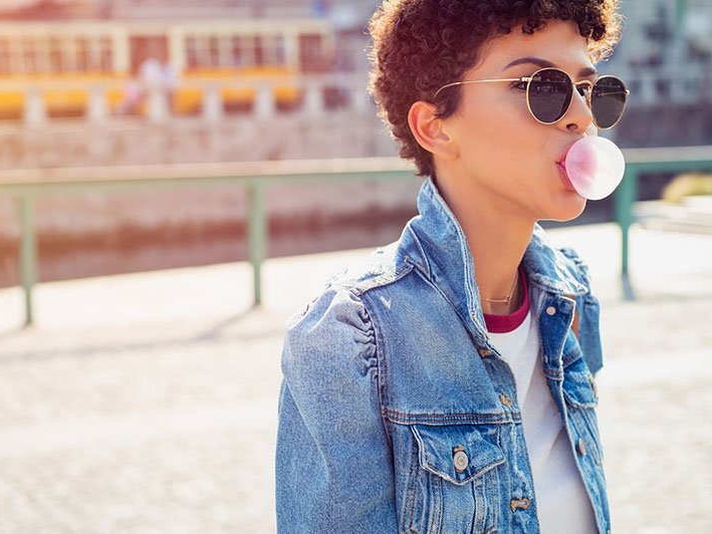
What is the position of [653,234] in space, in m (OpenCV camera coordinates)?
(2.81, -0.31, 11.96)

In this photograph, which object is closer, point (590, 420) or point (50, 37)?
point (590, 420)

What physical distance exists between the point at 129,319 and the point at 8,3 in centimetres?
3303

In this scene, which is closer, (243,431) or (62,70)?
(243,431)

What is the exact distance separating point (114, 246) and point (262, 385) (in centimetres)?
2138

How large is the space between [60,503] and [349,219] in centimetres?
2532

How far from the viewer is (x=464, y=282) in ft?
5.54

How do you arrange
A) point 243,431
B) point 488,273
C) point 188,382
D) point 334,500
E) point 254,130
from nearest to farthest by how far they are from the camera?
point 334,500, point 488,273, point 243,431, point 188,382, point 254,130

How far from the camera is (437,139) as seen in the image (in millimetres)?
1801

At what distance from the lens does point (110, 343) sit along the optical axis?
6564 millimetres

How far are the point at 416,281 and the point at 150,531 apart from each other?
2132mm

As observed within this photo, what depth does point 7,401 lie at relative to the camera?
525 cm

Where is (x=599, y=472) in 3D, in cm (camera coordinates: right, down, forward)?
(35, 30, 183)

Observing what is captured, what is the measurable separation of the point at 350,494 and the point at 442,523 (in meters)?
0.14

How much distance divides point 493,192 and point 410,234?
0.13 metres

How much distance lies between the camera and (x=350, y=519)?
1.55 metres

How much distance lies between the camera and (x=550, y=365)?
5.89ft

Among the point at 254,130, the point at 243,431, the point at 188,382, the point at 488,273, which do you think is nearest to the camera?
the point at 488,273

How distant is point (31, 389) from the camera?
545 centimetres

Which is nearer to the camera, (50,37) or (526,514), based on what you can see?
(526,514)

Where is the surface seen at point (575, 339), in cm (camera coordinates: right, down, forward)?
(33, 11, 191)

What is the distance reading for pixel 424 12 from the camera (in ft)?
5.60

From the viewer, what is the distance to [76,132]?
26.6 meters
